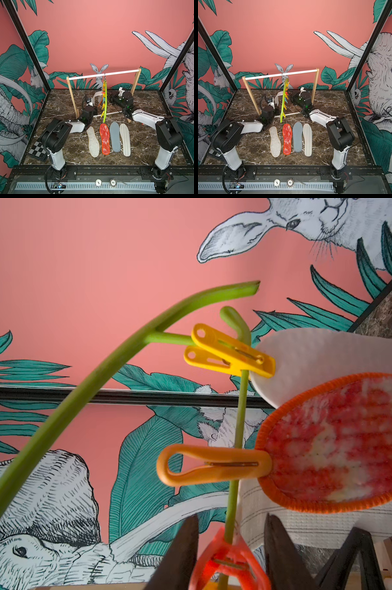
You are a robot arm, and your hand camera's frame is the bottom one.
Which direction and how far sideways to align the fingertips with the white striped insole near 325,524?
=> My estimate is 0.08 metres to the right.
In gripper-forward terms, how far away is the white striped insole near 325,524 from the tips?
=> 0.06 metres along the approach axis.
